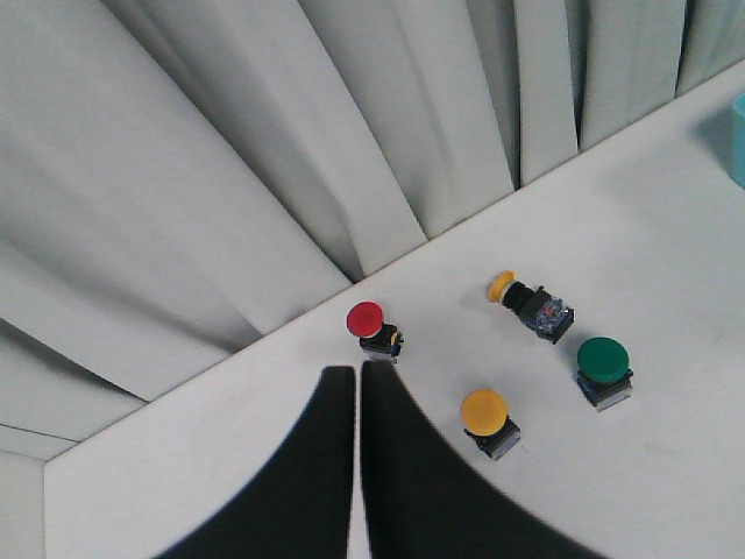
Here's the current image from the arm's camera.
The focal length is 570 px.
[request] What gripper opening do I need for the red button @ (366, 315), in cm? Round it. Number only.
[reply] 4
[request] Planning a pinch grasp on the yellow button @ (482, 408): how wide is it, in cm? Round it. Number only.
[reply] 4
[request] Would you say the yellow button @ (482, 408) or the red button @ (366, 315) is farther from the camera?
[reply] red button
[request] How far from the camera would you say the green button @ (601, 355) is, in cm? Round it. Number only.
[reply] 47
